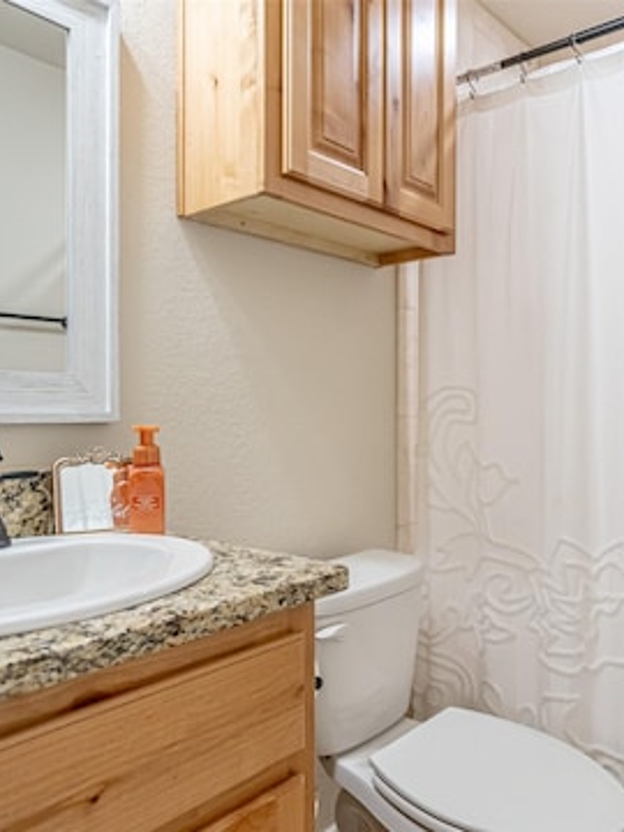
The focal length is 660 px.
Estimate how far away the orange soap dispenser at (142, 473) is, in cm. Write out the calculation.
Endpoints: (143, 425), (145, 533)
True size ≈ 17.1 cm
Apparent size = sqrt((145 - 143)^2 + (533 - 425)^2) = 108 px
Distance = focal length * true size / apparent size = 660 * 17.1 / 108 = 104.5 cm
